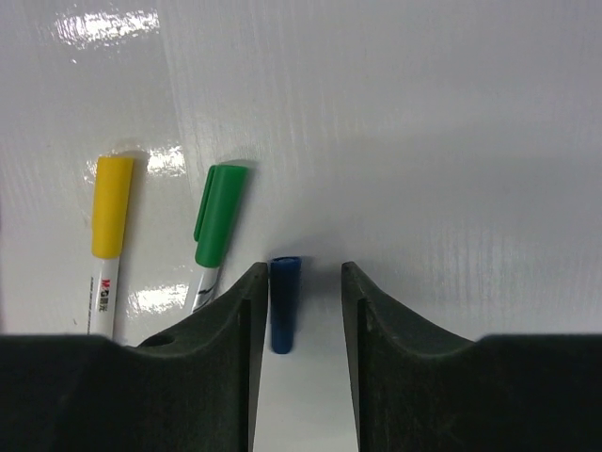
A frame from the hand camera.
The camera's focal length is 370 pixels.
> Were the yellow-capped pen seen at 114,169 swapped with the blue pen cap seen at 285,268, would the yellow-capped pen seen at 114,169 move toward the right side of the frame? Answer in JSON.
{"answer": "yes"}
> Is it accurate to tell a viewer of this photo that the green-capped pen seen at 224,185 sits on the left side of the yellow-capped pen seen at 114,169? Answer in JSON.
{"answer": "no"}
